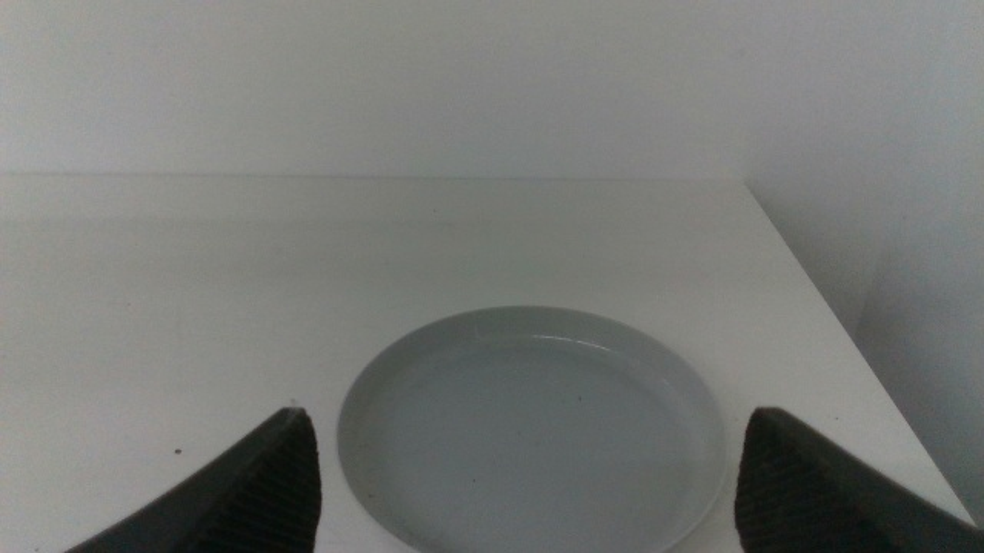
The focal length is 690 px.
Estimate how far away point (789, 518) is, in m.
0.100
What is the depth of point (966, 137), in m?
0.541
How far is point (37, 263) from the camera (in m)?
0.482
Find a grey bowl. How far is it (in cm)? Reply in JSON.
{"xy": [529, 427], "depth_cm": 35.6}
